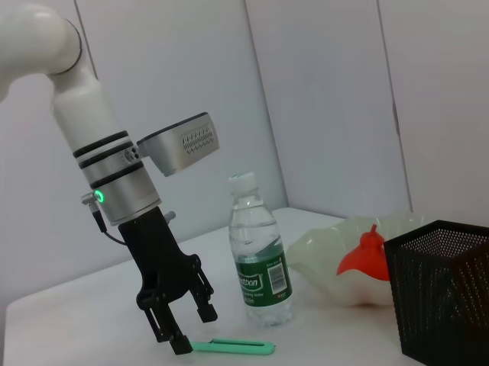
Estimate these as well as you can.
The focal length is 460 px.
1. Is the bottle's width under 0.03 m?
no
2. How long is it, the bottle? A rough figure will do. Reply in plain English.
0.18 m end to end.
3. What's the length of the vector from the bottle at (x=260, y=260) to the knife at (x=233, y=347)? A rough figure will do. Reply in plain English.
I get 0.10 m.
